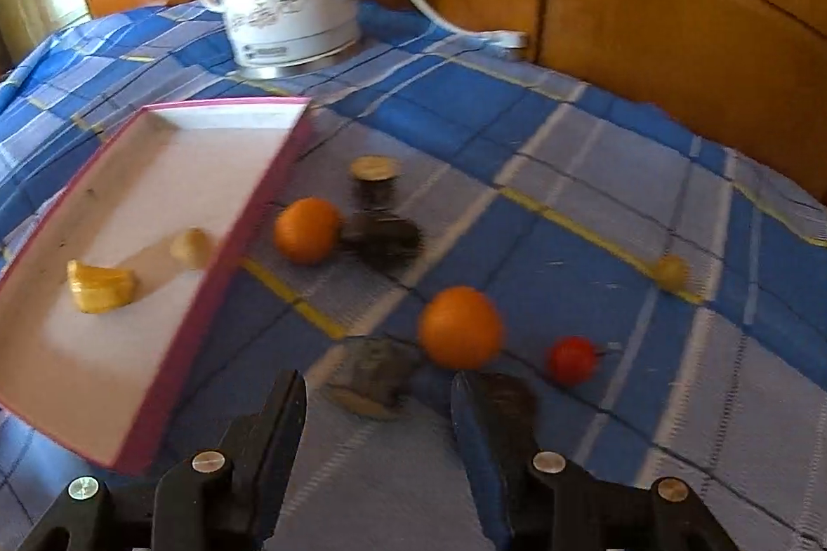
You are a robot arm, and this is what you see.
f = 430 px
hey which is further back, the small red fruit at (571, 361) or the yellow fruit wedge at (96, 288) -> the yellow fruit wedge
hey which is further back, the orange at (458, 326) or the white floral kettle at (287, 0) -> the white floral kettle
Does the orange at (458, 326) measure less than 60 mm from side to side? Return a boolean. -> true
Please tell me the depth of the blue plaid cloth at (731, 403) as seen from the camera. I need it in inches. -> 7.2 in
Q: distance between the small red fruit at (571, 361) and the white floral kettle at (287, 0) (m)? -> 0.400 m
